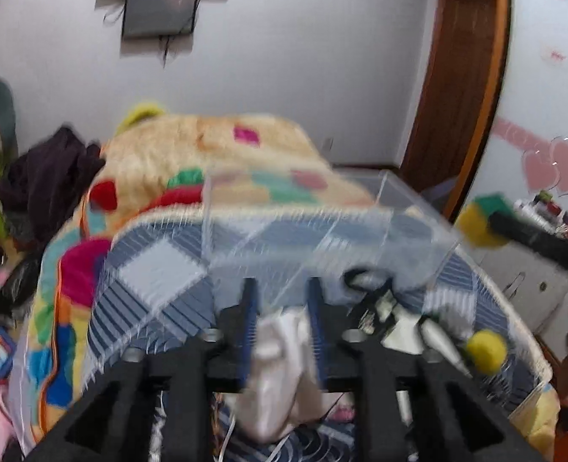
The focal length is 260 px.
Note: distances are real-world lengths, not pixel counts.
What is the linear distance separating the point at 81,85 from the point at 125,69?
271 mm

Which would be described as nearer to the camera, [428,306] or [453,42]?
[428,306]

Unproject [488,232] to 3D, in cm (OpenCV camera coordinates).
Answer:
(14.3, 0.3, 14.2)

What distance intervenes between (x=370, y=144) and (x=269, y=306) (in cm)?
215.1

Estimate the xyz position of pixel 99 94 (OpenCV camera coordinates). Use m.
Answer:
(-1.013, -0.731, 1.011)

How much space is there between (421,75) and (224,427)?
2.508 m

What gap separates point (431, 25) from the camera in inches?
56.24

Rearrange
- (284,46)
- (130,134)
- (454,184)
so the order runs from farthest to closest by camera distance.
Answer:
(454,184), (284,46), (130,134)

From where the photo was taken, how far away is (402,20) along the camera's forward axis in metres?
1.401

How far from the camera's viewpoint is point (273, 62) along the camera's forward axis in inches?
52.75

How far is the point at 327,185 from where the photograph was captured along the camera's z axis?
0.352 metres

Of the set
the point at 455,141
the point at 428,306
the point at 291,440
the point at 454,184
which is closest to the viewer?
the point at 291,440

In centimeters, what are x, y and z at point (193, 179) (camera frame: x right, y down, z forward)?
(-21.0, -11.7, 56.8)

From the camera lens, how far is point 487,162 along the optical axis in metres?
0.991

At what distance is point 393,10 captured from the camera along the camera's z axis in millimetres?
1323

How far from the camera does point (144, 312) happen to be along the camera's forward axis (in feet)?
0.651

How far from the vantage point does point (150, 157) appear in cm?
60.5

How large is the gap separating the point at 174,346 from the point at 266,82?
1.581m

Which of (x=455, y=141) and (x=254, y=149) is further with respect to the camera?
(x=455, y=141)

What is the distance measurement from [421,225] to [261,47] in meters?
1.467

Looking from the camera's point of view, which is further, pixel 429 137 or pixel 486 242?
pixel 429 137

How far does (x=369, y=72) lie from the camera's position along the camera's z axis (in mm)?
1620

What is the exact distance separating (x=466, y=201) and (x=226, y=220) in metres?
1.355
